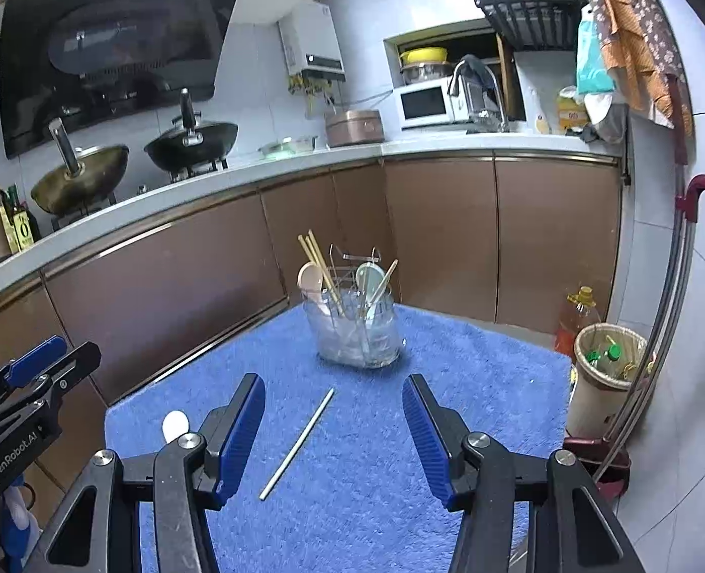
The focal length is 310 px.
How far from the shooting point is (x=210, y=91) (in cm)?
100.8

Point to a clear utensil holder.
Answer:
(357, 327)

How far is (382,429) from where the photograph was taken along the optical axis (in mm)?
351

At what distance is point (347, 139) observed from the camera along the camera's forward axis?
145.0 cm

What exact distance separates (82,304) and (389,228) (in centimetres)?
110.0

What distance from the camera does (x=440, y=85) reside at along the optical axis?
50.72 inches

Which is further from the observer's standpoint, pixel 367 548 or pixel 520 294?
pixel 520 294

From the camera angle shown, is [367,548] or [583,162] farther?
[583,162]

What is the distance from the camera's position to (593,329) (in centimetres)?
68.9

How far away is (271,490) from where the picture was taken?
28.0 cm

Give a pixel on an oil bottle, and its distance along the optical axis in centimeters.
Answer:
(576, 319), 77.7 centimeters

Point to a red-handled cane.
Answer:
(681, 274)

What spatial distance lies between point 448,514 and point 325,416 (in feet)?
0.69

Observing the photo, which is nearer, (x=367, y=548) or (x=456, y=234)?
(x=367, y=548)

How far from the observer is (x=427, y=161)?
1043 mm

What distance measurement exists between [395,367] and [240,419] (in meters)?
0.40

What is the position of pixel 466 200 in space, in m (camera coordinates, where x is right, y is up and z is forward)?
(0.406, 0.305, 1.021)

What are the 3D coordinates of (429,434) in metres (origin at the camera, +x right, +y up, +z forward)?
(0.024, -0.045, 0.086)

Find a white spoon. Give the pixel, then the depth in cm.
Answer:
(174,425), 36.3 cm

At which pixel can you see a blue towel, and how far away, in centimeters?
[369, 455], 31.7 centimeters

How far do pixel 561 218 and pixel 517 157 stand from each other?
24.1 cm

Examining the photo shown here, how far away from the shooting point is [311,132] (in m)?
1.56
